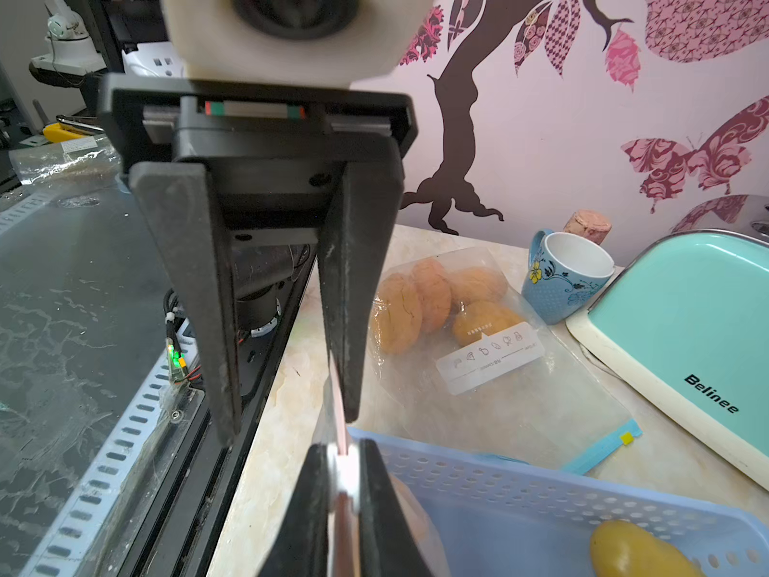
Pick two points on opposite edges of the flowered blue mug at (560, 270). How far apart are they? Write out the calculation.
Physical span ≈ 11.4 cm
Opposite edges: (532, 240), (588, 300)
Span in the image = √((588 - 532)² + (300 - 240)²) = 82 px
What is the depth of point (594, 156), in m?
0.512
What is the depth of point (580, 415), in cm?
36.4
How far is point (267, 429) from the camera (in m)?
0.331
